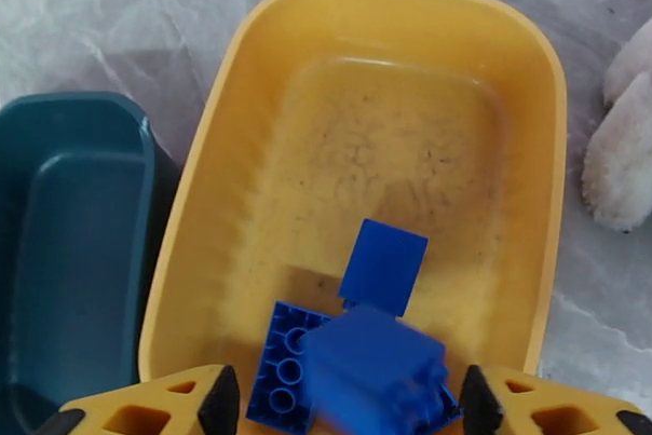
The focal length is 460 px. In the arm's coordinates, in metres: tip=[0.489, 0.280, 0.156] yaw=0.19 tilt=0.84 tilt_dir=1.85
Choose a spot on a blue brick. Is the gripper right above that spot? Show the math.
Blue brick: pixel (279, 406)
Where the gripper would land: (380, 352)
Offset right in the picture ≈ -0.048 m
Offset up in the picture ≈ -0.026 m
Picture right, in the arm's axes = (cos(yaw), sin(yaw)) = (cos(0.19), sin(0.19)) = (0.982, 0.189)
Picture up, in the arm's axes = (-sin(yaw), cos(yaw)) = (-0.189, 0.982)
Move = offset right × picture right + offset up × picture up = -0.048 × (0.982, 0.189) + (-0.026) × (-0.189, 0.982) = (-0.042, -0.035) m
Target = tip + move = (0.489, 0.280) + (-0.042, -0.035) = (0.447, 0.245) m
Length of the move = √((-0.042)² + (-0.035)²) = 0.055 m
Lined up (within 0.02 m)? 0.055 ≥ 0.02, so no
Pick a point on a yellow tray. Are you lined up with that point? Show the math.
Yellow tray: pixel (395, 103)
Where the gripper would land: (380, 352)
Offset right in the picture ≈ 0.013 m
Offset up in the picture ≈ 0.138 m
Picture right, in the arm's axes = (cos(yaw), sin(yaw)) = (cos(0.19), sin(0.19)) = (0.982, 0.189)
Picture up, in the arm's axes = (-sin(yaw), cos(yaw)) = (-0.189, 0.982)
Move = offset right × picture right + offset up × picture up = 0.013 × (0.982, 0.189) + 0.138 × (-0.189, 0.982) = (-0.013, 0.138) m
Target = tip + move = (0.489, 0.280) + (-0.013, 0.138) = (0.476, 0.418) m
Length of the move = √((-0.013)² + 0.138²) = 0.139 m
Lined up (within 0.02 m)? 0.139 ≥ 0.02, so no
